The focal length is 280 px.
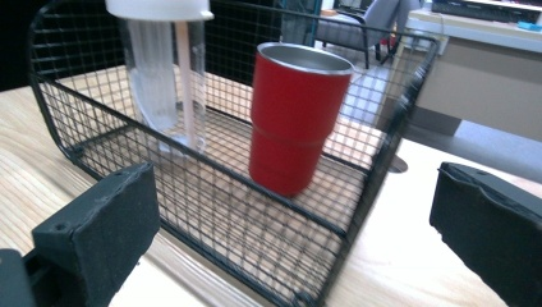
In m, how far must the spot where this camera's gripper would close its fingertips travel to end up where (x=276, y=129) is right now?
0.130

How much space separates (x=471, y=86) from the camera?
4.198 ft

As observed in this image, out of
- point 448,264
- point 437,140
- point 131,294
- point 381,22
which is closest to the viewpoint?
point 131,294

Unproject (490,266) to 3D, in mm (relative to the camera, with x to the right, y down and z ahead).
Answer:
(54, 28, 68)

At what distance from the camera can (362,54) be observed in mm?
3405

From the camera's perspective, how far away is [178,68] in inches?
9.82

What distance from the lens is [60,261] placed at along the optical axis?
54mm

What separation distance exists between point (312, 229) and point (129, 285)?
15.5 centimetres

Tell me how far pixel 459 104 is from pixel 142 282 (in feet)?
5.103

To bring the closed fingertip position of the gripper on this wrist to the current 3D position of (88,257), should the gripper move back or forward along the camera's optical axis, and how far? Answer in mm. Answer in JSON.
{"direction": "back", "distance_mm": 56}

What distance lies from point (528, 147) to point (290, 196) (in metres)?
2.293

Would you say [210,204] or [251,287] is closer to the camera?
[251,287]

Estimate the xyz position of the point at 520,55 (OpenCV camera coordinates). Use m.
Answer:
(1.040, -0.405, 1.148)

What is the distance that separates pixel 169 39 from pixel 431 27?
1.365m

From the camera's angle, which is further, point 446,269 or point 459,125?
point 459,125

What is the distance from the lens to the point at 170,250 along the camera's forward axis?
23.0 cm

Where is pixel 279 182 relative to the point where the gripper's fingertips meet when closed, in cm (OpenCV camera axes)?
(0.0, 2.2, 16.2)

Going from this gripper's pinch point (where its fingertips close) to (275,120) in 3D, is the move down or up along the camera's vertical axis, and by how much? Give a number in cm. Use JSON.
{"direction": "up", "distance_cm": 3.4}

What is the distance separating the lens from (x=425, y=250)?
255 mm

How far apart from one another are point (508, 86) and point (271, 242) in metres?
1.473

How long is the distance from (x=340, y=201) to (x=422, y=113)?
1.911 m

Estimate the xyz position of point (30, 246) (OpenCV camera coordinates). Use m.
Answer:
(-0.192, 0.074, 0.220)

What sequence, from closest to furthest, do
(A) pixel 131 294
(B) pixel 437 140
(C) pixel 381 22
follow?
(A) pixel 131 294 → (B) pixel 437 140 → (C) pixel 381 22

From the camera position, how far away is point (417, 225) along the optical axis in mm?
280

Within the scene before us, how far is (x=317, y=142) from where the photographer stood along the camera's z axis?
25.2 cm

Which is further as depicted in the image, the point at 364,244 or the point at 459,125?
the point at 459,125

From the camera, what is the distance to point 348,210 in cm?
28.5
